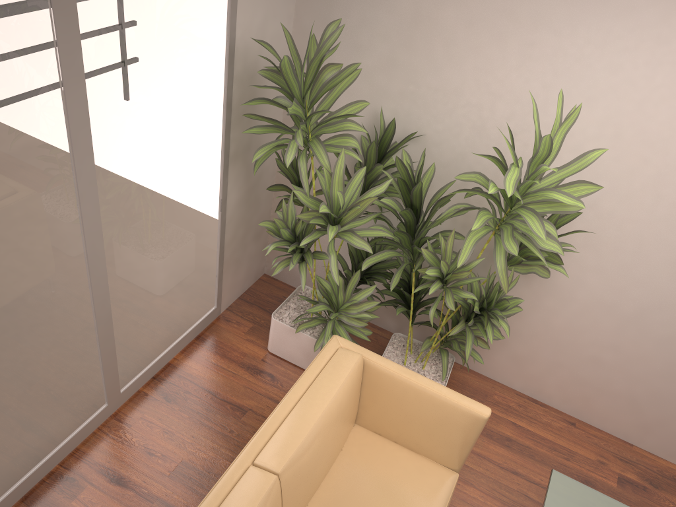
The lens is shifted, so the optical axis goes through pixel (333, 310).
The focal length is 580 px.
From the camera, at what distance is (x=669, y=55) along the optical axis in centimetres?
261

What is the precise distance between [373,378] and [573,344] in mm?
1485

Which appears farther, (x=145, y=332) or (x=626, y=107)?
(x=145, y=332)

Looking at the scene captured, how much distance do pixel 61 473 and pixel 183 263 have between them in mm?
1277

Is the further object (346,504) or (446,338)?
(446,338)

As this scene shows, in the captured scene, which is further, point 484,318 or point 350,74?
point 484,318

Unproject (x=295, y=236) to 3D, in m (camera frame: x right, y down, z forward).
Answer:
(-0.21, -0.40, 3.18)

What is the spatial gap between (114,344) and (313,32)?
2043mm

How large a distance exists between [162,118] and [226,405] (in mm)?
1693

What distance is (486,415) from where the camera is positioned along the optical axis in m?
2.73

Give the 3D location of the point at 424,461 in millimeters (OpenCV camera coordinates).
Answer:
(456, 767, 2946)

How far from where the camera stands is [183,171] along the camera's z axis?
2952 millimetres

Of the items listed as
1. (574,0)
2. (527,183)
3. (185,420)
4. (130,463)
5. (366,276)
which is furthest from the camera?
(366,276)

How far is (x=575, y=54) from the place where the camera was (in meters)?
2.77

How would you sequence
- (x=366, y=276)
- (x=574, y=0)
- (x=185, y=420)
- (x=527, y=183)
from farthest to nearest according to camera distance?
1. (x=366, y=276)
2. (x=185, y=420)
3. (x=574, y=0)
4. (x=527, y=183)

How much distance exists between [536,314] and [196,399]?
215 centimetres

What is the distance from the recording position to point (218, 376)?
3.67 metres

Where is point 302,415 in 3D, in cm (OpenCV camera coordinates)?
(-14, 45, 251)

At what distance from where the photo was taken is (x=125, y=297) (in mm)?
2951

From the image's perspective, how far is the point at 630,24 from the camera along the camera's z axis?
8.56 feet

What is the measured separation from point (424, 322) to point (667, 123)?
1.61 meters

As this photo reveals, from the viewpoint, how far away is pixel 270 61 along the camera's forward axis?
9.12 feet

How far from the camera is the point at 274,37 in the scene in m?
3.21
